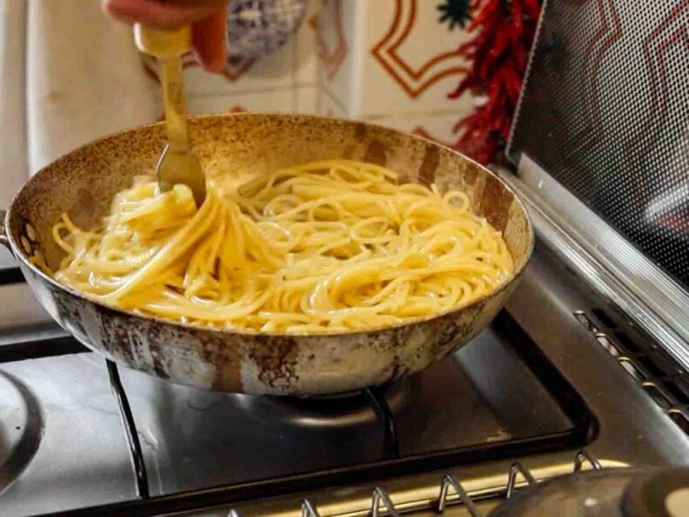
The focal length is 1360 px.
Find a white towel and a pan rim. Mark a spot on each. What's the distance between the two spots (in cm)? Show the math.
White towel: pixel (54, 55), depth ~ 107.3 cm
Pan rim: pixel (246, 332), depth ~ 66.1 cm
Gap across the image ~ 22.7 cm
Depth gap = 107.3 - 66.1 = 41.2 cm
Total distance = sqrt(gap across the image**2 + depth gap**2) = sqrt(22.7**2 + 41.2**2) = 47.0 cm
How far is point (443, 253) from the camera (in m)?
0.82
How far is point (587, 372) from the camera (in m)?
0.76
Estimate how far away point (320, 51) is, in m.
1.21
